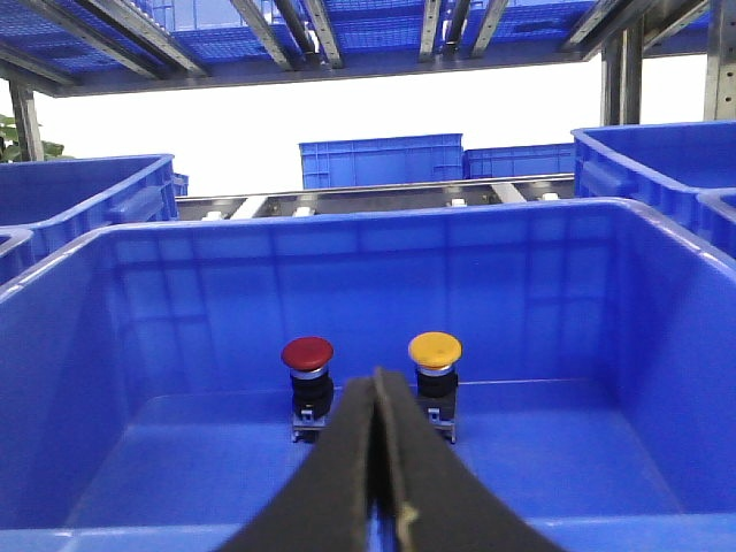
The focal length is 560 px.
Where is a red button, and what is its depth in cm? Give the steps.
Position in the image: (307, 358)
Edge pixels: (281, 354), (332, 354)
Size in the image = 332 − 281 = 51 px
Actual size ≈ 3.9 cm
Distance from the camera = focal length × actual size / size in the image = 560 × 3.9 / 51 = 42.8 cm
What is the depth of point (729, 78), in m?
1.19
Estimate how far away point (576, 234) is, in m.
0.45
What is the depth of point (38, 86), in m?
2.01
